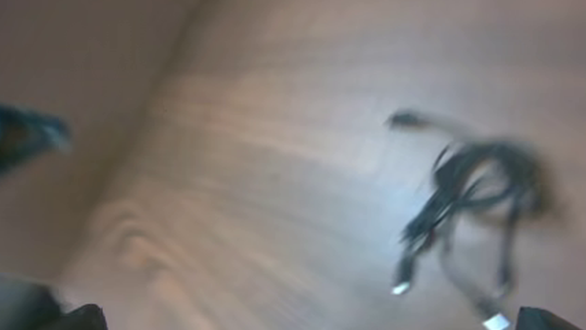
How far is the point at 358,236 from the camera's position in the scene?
479 millimetres

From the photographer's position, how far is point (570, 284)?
32.9 cm

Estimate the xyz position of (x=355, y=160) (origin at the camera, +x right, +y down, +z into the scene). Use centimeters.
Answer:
(7.5, -0.5, 52.3)

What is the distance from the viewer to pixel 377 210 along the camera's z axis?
476 mm

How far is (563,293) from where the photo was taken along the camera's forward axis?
0.330 m

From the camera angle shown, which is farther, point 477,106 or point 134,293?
point 134,293

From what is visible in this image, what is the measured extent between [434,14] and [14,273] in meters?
0.888

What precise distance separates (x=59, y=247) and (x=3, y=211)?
5.05 inches

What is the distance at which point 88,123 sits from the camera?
3.040 ft

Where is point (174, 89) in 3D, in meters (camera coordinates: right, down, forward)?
(-0.238, -0.152, 0.914)

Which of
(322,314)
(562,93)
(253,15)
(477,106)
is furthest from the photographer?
(253,15)

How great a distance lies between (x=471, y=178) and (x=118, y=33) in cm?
79.0

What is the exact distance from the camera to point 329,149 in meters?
0.558

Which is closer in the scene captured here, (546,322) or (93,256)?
(546,322)

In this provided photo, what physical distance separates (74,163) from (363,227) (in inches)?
27.06

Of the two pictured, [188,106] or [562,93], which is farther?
[188,106]

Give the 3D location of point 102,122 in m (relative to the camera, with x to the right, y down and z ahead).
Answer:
(-0.394, -0.088, 0.941)

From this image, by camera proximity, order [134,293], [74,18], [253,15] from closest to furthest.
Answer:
[134,293], [253,15], [74,18]

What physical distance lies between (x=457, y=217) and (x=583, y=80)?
165mm

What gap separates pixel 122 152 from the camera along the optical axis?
96.6 cm

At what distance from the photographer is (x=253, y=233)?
59.2 cm

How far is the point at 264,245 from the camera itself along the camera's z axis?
0.569 metres

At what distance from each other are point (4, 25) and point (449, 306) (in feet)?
2.819
